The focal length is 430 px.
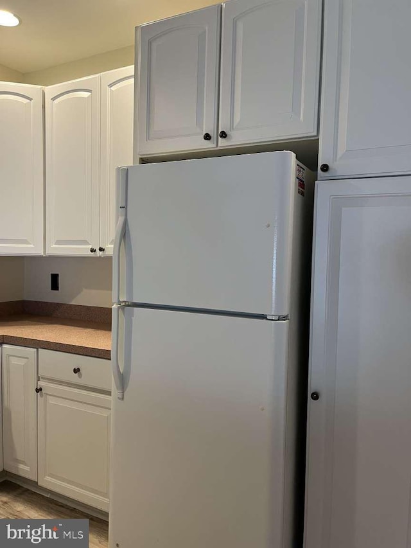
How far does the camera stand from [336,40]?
59.3 inches

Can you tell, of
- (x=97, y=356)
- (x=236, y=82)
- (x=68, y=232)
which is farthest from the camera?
(x=68, y=232)

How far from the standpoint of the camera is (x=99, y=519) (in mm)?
2164

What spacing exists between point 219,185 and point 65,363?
1263 millimetres

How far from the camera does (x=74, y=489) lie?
7.09 feet

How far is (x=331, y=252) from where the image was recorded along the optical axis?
1509mm

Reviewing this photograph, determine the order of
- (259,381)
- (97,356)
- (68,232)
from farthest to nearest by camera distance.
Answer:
(68,232) > (97,356) > (259,381)

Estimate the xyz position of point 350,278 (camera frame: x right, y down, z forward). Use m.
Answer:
(0.50, 0.02, 1.48)

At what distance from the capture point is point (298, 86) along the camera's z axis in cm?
158

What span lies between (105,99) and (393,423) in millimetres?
2072

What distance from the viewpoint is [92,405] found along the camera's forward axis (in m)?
2.10

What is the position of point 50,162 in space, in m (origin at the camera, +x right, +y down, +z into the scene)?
(-0.92, -0.66, 2.57)

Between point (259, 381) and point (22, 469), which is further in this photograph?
point (22, 469)

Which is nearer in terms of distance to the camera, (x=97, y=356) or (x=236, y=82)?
(x=236, y=82)

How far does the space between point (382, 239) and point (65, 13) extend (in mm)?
2027

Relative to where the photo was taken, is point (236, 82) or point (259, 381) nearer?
point (259, 381)

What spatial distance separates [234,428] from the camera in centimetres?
148

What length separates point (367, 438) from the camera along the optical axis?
1.47 meters

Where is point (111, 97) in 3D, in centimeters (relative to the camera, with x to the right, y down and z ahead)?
(-51, -95, 234)

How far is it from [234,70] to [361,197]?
716mm

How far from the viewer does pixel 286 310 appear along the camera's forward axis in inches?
56.0

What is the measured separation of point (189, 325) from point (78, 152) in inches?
56.5

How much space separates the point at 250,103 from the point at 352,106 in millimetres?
390
